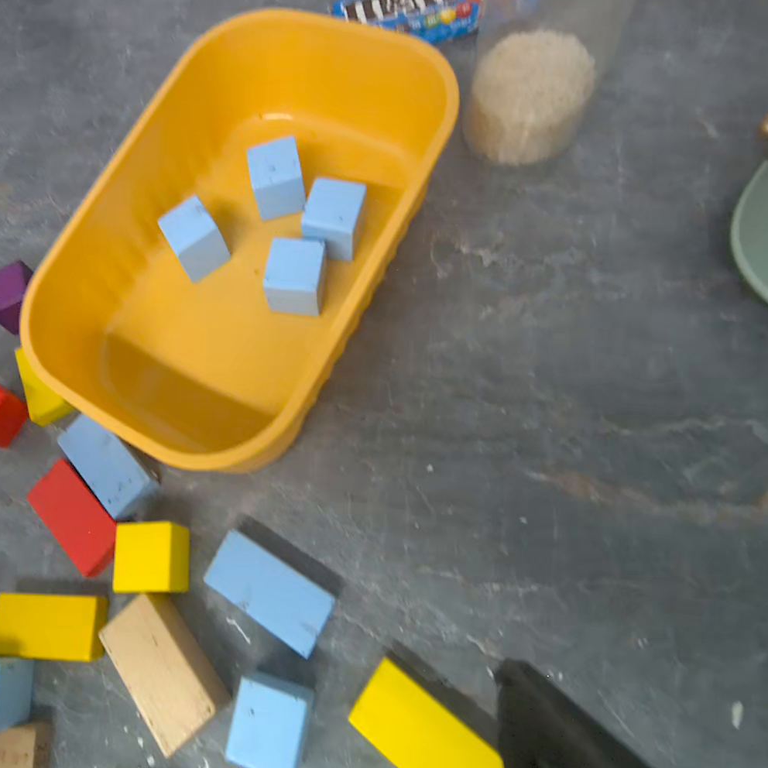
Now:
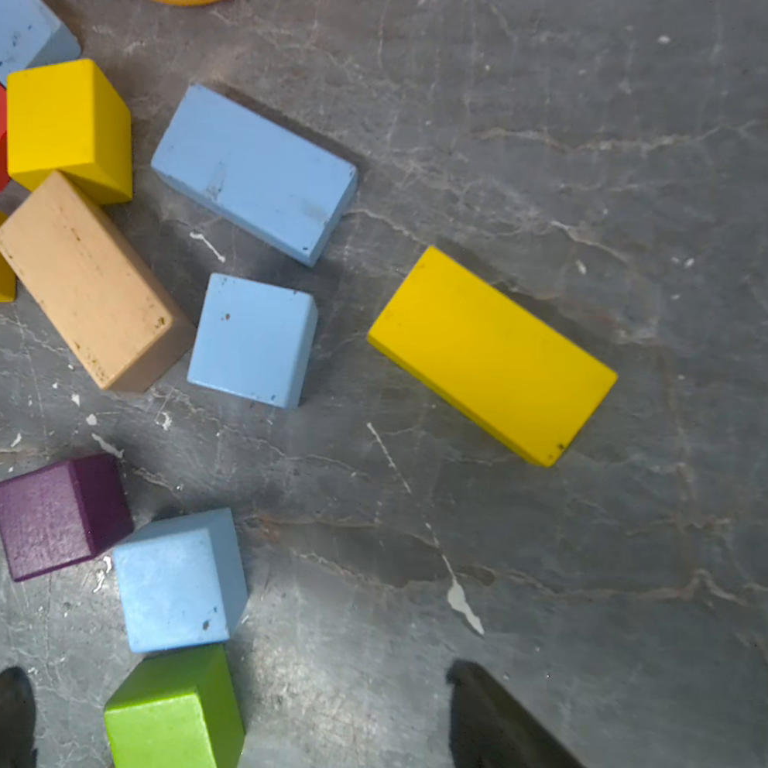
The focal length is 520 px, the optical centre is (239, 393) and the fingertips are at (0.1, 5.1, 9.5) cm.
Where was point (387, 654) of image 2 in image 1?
out of view
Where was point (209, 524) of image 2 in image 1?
out of view
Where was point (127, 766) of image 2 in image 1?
out of view
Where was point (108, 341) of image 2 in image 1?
[171, 720]
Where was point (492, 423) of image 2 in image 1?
out of view
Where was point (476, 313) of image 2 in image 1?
[418, 711]
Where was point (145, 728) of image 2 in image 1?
out of view
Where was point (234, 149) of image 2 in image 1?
[258, 579]
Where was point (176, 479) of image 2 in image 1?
out of view
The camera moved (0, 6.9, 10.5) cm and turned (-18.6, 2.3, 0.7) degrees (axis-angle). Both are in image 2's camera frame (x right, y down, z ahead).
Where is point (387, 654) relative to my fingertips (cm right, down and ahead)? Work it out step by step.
Same point in image 1: out of view, so can't triangulate
Depth: about 16.2 cm
Right of the camera: about 4.6 cm
Down from the camera: about 7.6 cm
Offset = (right, down, depth) - fingertips = (4.6, 7.6, 16.2) - (0.1, 5.1, 9.5) = (4.5, 2.5, 6.7) cm
Would the fingertips close on that exact spot? no
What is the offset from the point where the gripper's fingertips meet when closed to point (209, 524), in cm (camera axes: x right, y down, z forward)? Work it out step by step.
Same point in image 1: out of view, so can't triangulate
Depth: about 14.8 cm
Right of the camera: about -0.9 cm
Down from the camera: about 3.5 cm
Offset = (right, down, depth) - fingertips = (-0.9, 3.5, 14.8) - (0.1, 5.1, 9.5) = (-1.0, -1.6, 5.3) cm
Would the fingertips close on that exact spot? no
